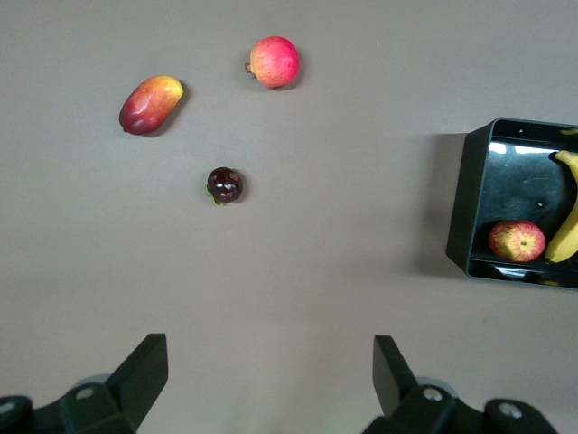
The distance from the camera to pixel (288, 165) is 61.9 centimetres.
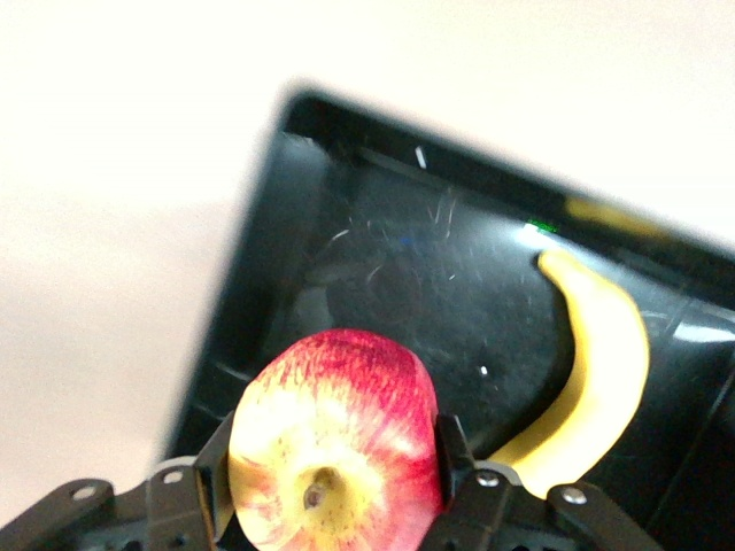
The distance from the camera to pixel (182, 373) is 33.0 centimetres.
